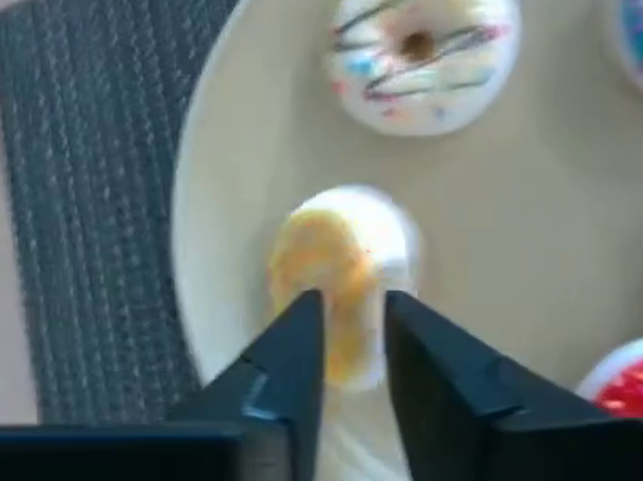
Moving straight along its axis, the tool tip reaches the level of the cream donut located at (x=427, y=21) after 5 centimeters.
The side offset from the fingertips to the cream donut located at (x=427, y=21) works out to 2 centimeters to the right.
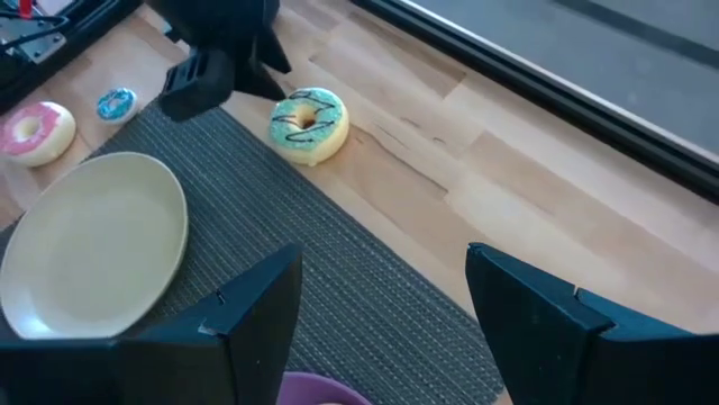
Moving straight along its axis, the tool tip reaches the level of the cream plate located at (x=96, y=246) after 23 centimeters.
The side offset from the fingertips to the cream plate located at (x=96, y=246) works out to 28 centimeters to the left.
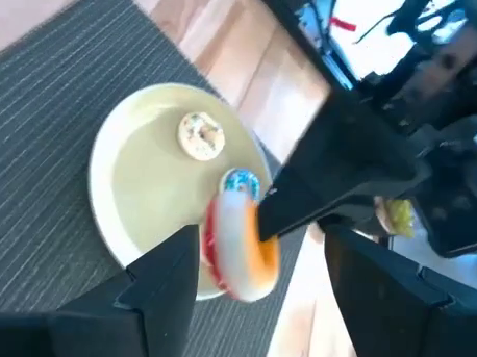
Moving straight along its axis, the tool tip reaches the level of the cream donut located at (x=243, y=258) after 3 centimeters.
